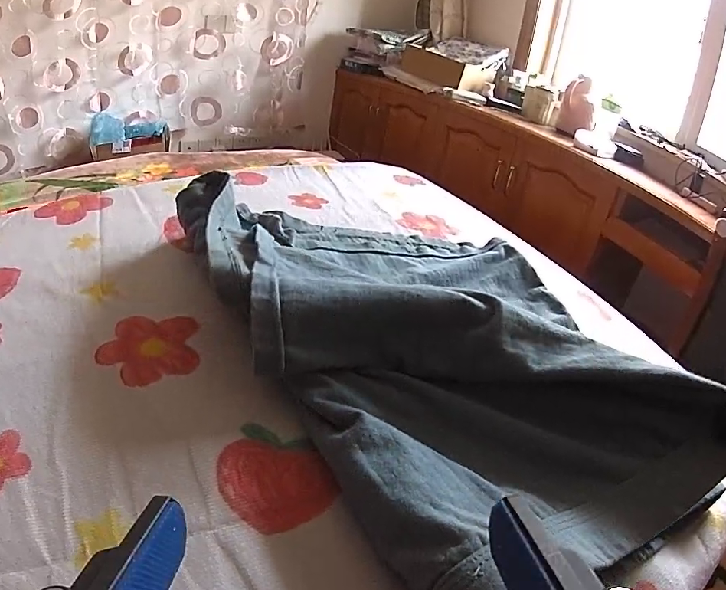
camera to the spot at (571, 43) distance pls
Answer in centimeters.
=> roughly 160.6 centimeters
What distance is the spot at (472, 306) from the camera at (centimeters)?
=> roughly 20.2 centimeters
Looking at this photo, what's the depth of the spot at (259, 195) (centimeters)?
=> roughly 37.3 centimeters
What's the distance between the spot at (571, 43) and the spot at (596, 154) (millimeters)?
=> roughly 736 millimeters
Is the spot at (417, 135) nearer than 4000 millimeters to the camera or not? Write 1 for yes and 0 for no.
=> 1
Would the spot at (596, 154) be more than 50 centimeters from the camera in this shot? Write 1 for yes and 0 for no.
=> 1
